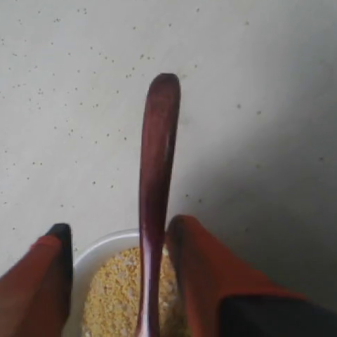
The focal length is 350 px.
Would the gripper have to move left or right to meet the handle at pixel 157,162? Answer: right
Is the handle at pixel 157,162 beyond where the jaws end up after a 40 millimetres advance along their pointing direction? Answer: No
